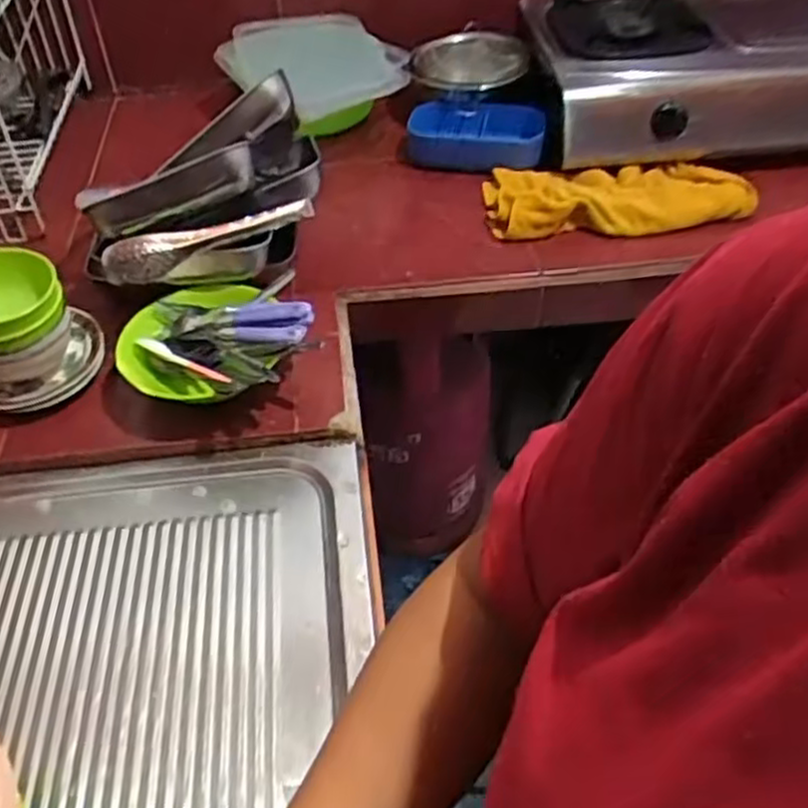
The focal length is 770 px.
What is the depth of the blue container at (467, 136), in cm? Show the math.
Endpoints: (406, 133), (544, 140)
Real size ≈ 19.1 cm
Size in pixels = √((544 - 406)² + (140 - 133)²) = 138 px
Distance = focal length × real size / size in pixels = 770 × 19.1 / 138 = 106.6 cm
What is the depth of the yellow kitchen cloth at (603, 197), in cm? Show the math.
Endpoints: (483, 206), (759, 197)
Real size ≈ 34.9 cm
Size in pixels = √((759 - 483)² + (206 - 197)²) = 276 px
Distance = focal length × real size / size in pixels = 770 × 34.9 / 276 = 97.4 cm
